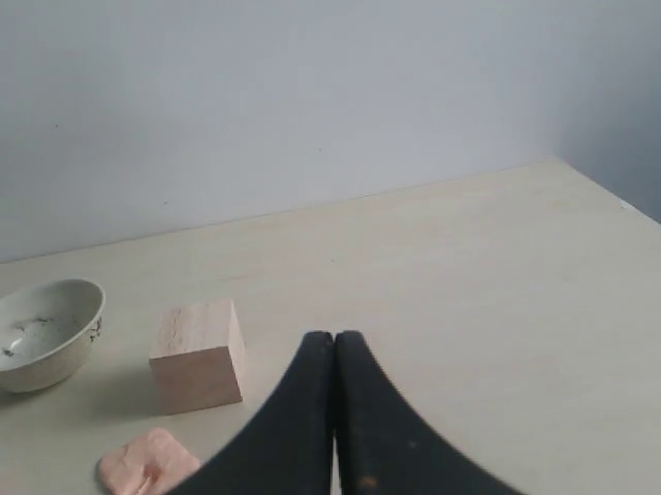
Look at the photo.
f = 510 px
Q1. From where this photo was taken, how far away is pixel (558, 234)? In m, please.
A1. 0.567 meters

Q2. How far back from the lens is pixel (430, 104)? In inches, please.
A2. 25.9 inches

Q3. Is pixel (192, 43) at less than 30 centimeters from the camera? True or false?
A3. false

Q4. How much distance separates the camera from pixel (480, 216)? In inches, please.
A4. 24.5 inches

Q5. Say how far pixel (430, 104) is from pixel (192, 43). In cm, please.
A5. 29.9 centimeters

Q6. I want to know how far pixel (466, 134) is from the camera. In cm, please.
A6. 68.7 centimeters

